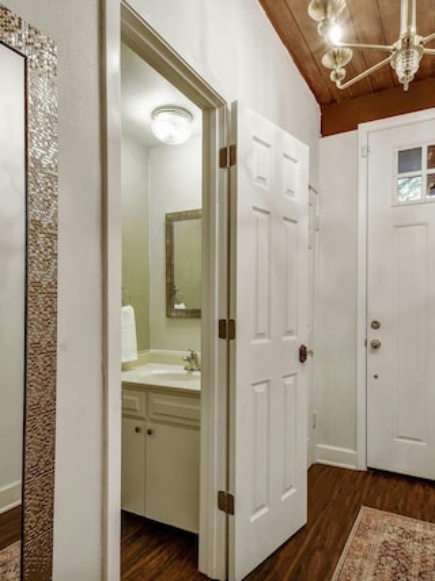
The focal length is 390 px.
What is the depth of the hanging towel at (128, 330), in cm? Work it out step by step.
Opposite edges: (128, 304), (128, 363)
Actual size: about 39.0 cm
Size in the image = 363 - 304 = 59 px
Distance from the camera = focal length * actual size / size in the image = 390 * 39.0 / 59 = 257.8 cm
